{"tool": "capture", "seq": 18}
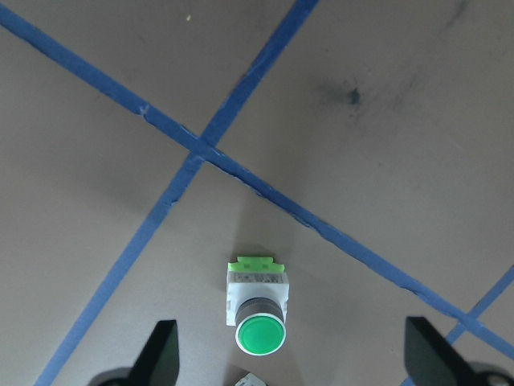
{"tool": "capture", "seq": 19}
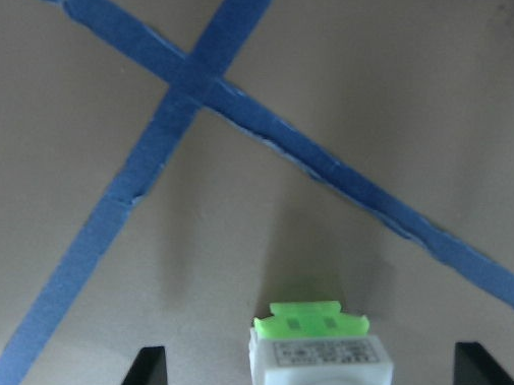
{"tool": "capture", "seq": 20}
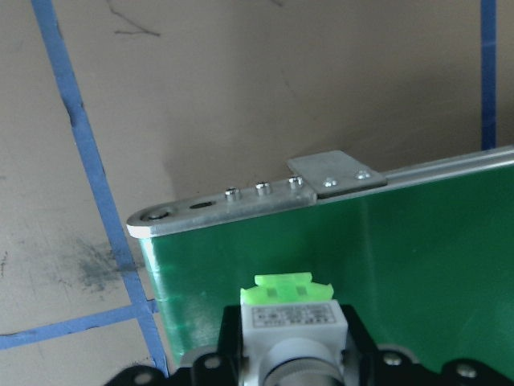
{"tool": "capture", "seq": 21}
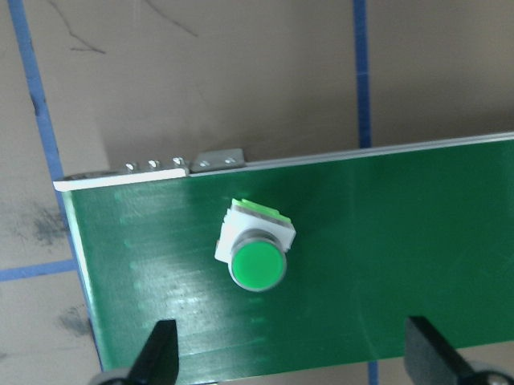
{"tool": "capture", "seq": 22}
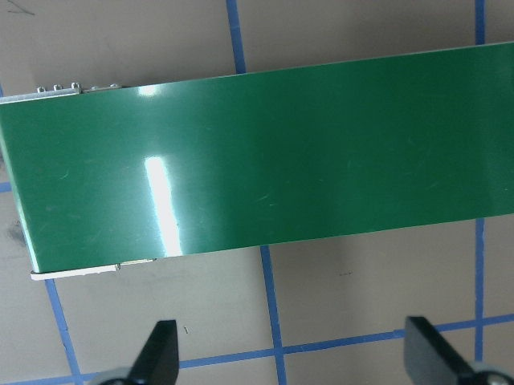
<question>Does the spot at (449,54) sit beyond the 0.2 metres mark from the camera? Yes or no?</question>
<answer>yes</answer>
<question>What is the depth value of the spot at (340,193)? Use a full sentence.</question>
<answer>From where the picture was taken, the spot at (340,193) is about 0.332 metres away.</answer>
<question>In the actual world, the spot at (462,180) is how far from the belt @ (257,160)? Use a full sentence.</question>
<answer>In the real scene, the spot at (462,180) and the belt @ (257,160) are separated by 0.186 metres, point to point.</answer>
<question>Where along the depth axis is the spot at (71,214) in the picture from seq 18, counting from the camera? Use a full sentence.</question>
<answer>The spot at (71,214) in the picture from seq 18 has a depth from the camera of 0.230 metres.</answer>
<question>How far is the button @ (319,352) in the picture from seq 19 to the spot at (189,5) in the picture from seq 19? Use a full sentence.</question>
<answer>The distance separating the button @ (319,352) in the picture from seq 19 and the spot at (189,5) in the picture from seq 19 is roughly 0.103 metres.</answer>
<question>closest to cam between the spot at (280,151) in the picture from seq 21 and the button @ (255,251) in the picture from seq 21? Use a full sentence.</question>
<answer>Of the button @ (255,251) in the picture from seq 21 and the spot at (280,151) in the picture from seq 21, the one nearer the lens is the button @ (255,251) in the picture from seq 21.</answer>
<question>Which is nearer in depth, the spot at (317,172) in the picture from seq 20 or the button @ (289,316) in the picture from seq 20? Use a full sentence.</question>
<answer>Out of the spot at (317,172) in the picture from seq 20 and the button @ (289,316) in the picture from seq 20, closest to the camera is the button @ (289,316) in the picture from seq 20.</answer>
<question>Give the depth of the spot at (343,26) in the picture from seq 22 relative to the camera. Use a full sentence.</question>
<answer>The estimated depth of the spot at (343,26) in the picture from seq 22 from the camera is 0.363 metres.</answer>
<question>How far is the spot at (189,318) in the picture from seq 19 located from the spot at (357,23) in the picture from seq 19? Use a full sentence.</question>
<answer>From the spot at (189,318) in the picture from seq 19 to the spot at (357,23) in the picture from seq 19 it is 0.106 metres.</answer>
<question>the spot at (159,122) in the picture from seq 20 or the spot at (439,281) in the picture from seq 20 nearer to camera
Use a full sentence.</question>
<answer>Of the spot at (439,281) in the picture from seq 20 and the spot at (159,122) in the picture from seq 20, the one nearer the lens is the spot at (439,281) in the picture from seq 20.</answer>
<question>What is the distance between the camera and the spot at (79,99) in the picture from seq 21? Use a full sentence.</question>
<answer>From where the picture was taken, the spot at (79,99) in the picture from seq 21 is about 0.274 metres away.</answer>
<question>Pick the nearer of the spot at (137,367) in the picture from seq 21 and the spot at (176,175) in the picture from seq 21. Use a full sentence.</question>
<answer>Of the spot at (137,367) in the picture from seq 21 and the spot at (176,175) in the picture from seq 21, the camera is closer to the spot at (137,367) in the picture from seq 21.</answer>
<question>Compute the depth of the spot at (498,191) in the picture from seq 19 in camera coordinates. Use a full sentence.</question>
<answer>The z-distance from the camera to the spot at (498,191) in the picture from seq 19 is 0.155 metres.</answer>
